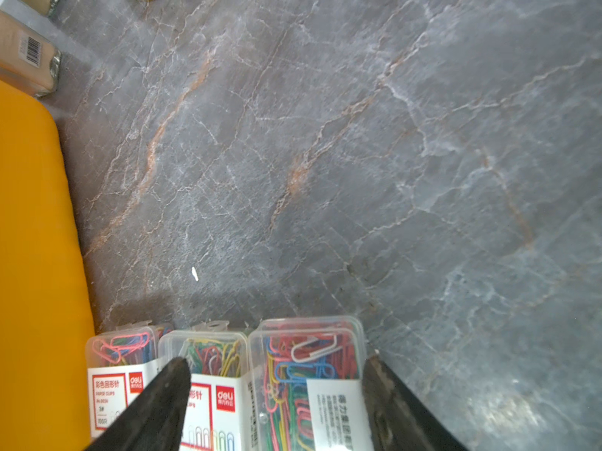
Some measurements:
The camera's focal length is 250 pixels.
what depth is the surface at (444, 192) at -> Depth: 0.121 m.
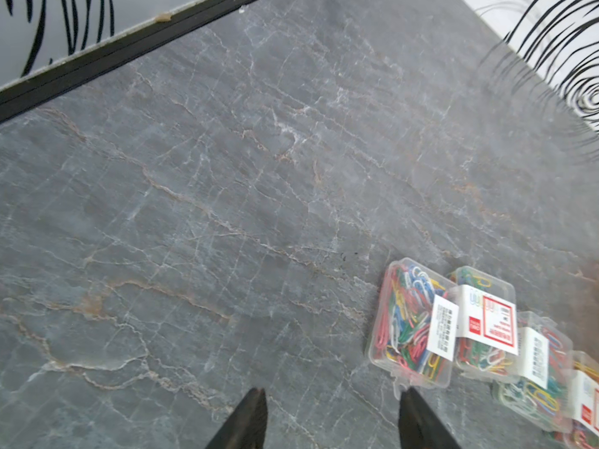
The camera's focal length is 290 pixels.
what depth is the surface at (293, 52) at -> Depth: 0.267 m.
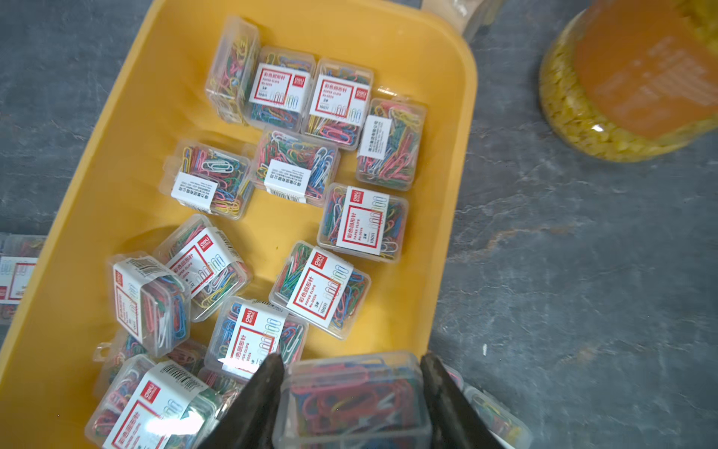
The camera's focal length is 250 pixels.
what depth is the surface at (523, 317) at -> Depth: 0.219 m.
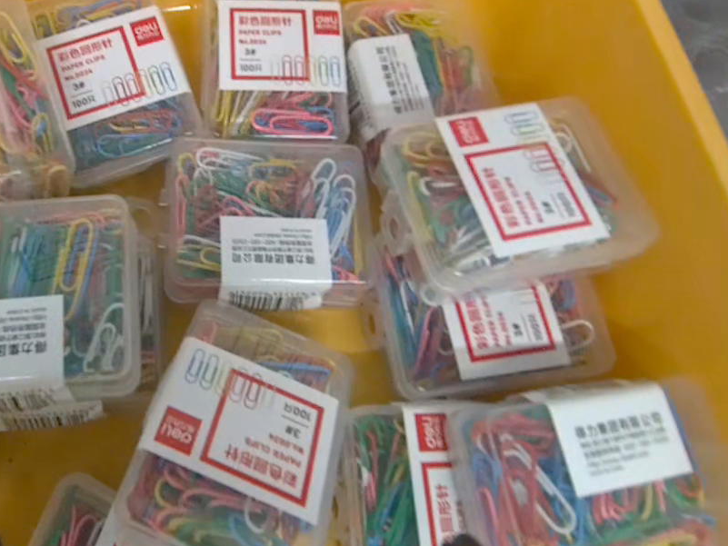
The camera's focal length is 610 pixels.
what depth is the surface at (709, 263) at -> Depth: 0.197 m.
